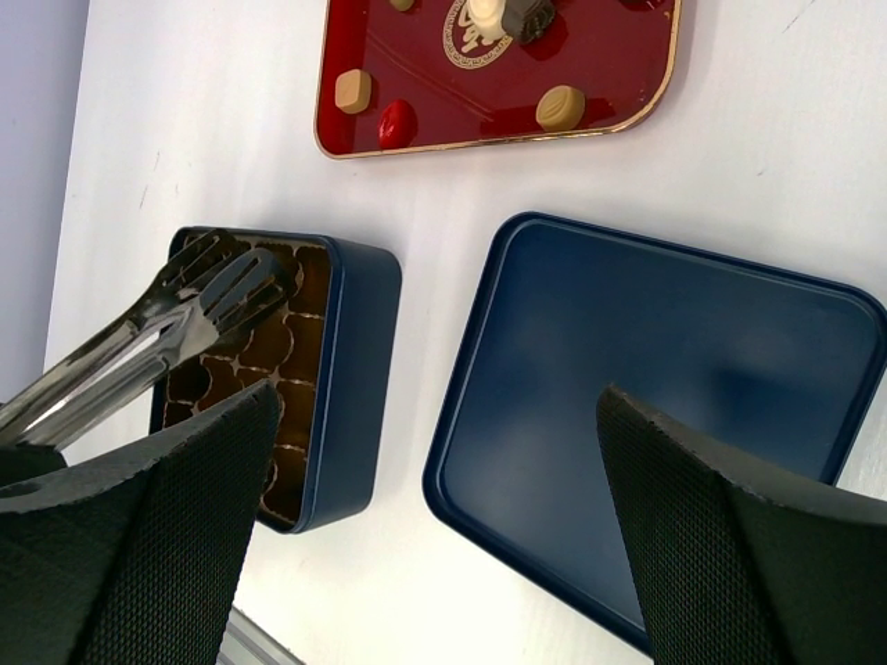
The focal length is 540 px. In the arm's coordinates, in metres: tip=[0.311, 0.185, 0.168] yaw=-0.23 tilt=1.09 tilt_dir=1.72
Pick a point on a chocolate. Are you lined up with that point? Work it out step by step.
Chocolate: at (559, 105)
Where the gripper would land if lowered vertically: (614, 391)
Offset right in the image ≈ -0.018 m
Offset up in the image ≈ 0.146 m
Image right, in the arm's axes = (cos(yaw), sin(yaw)) = (cos(-0.23), sin(-0.23)) = (0.974, -0.228)
Image up, in the arm's axes = (-sin(yaw), cos(yaw)) = (0.228, 0.974)
Move = offset right · image right + offset up · image up = -0.018 · (0.974, -0.228) + 0.146 · (0.228, 0.974) = (0.016, 0.146) m
New position = tip + move = (0.311, 0.185) + (0.016, 0.146) = (0.327, 0.331) m
Distance to move = √(0.016² + 0.146²) = 0.147 m
Lined up (within 0.02 m)? 0.147 ≥ 0.02, so no
